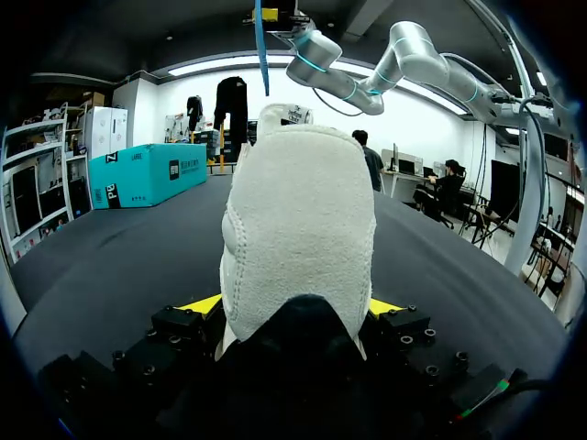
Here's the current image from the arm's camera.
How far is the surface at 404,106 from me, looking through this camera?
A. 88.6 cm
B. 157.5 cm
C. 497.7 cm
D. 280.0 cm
D. 280.0 cm
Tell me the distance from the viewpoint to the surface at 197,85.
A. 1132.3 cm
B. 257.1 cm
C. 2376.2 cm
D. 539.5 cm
B. 257.1 cm
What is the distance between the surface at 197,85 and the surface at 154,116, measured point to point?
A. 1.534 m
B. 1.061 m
B. 1.061 m
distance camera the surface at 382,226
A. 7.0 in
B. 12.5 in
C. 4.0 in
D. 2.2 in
B. 12.5 in
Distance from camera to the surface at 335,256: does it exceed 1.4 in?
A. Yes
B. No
A. Yes
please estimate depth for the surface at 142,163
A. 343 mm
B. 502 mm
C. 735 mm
A. 343 mm
